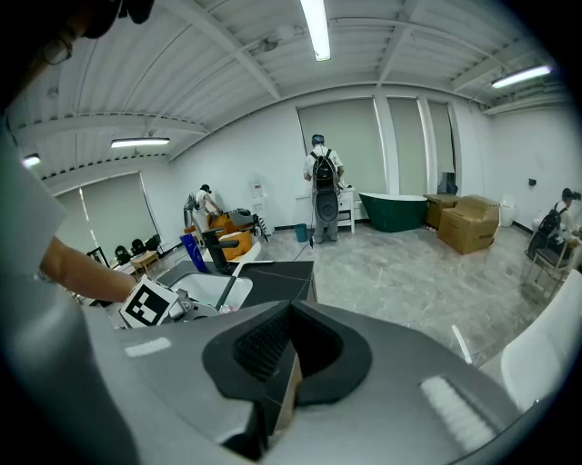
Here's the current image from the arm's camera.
Say whether the surface at (331, 120) sits closer to the lens than the surface at (206, 268) does.
[a] No [b] Yes
[a]
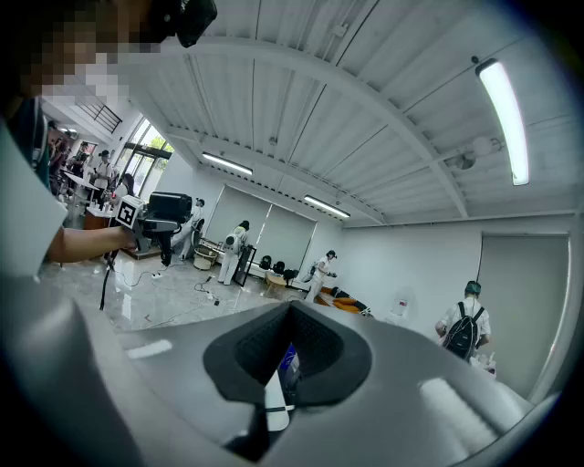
Say whether the surface at (297, 165) sits closer to the lens than the surface at (386, 250) does.
[a] Yes [b] No
[a]
